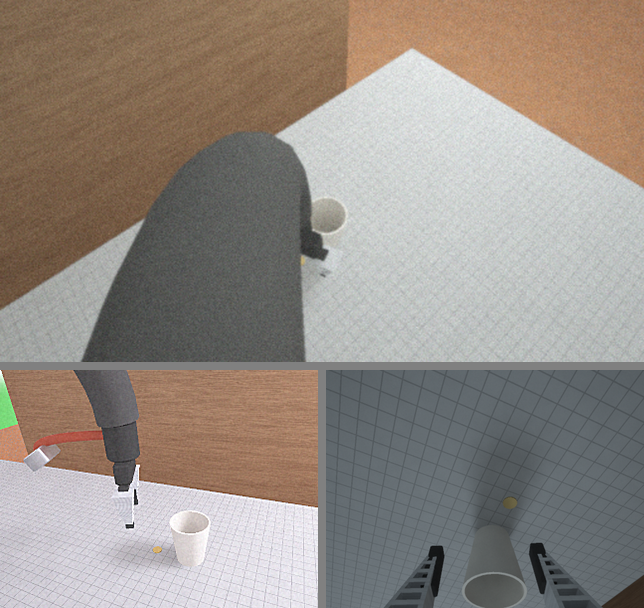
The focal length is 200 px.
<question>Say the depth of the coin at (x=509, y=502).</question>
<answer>25 centimetres</answer>
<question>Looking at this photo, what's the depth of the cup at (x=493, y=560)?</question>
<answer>21 centimetres</answer>
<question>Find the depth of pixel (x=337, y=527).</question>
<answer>28 centimetres</answer>
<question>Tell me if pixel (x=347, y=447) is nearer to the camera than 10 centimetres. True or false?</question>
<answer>False</answer>
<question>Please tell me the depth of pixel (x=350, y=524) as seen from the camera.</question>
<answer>27 centimetres</answer>
